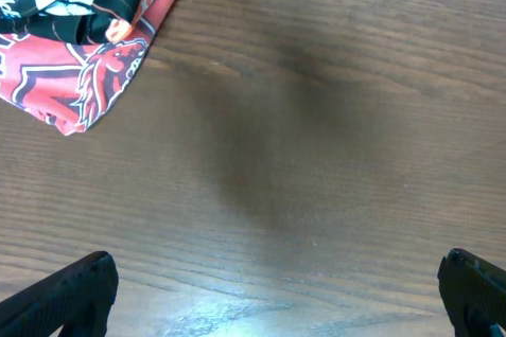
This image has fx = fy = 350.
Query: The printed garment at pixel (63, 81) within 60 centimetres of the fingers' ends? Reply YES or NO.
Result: YES.
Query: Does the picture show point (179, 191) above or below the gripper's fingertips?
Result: Above.
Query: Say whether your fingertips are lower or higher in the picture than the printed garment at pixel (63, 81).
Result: Lower.
